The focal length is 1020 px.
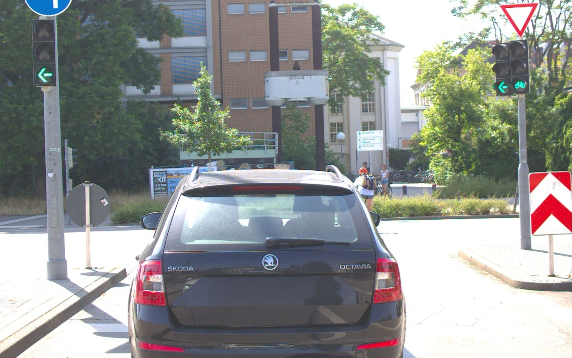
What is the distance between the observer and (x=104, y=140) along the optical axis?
5142 centimetres

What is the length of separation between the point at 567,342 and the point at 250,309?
4.26m

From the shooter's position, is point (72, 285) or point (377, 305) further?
point (72, 285)

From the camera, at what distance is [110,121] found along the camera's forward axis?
54.9 meters

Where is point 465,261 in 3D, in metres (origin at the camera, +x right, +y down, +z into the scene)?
(2.75, 1.29, 15.47)

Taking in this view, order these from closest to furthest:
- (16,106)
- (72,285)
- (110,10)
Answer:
(72,285)
(16,106)
(110,10)

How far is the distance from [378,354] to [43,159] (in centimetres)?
4692

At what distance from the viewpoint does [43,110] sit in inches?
1950

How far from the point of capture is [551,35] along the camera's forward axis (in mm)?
67715

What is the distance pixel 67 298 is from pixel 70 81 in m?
42.3

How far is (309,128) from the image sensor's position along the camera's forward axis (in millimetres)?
65169

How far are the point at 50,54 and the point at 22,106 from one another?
290 centimetres

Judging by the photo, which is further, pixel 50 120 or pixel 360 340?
pixel 50 120

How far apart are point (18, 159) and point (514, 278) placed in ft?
175

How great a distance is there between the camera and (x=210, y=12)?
257 feet

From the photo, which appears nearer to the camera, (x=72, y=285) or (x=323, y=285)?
(x=323, y=285)

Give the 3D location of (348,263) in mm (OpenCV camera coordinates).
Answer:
(348, 477, 5547)

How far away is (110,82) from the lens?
170 ft

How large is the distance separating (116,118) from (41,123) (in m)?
5.17

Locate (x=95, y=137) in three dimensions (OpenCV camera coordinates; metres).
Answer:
(-9.44, -1.87, 50.96)

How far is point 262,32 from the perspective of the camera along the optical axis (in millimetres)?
78141

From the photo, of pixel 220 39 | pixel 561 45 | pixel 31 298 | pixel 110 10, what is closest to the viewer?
pixel 31 298

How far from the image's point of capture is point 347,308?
557 centimetres
